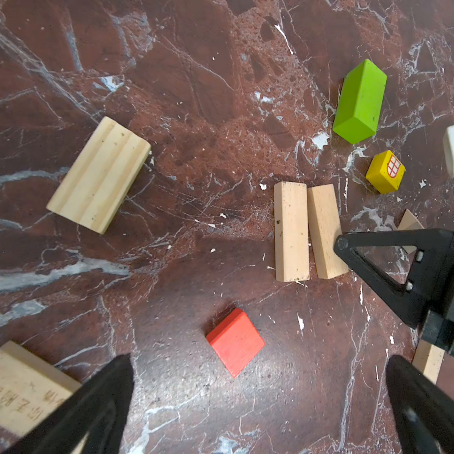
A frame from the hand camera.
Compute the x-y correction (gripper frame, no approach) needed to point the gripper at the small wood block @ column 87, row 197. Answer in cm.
9.8 cm left and 3.6 cm up.
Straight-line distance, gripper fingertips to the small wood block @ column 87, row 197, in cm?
13.0 cm.
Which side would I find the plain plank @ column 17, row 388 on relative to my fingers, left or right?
Left.
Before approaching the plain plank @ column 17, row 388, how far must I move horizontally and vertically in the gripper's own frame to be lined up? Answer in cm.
12.2 cm left and 3.8 cm down.
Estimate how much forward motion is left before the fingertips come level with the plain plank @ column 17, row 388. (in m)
0.020 m.
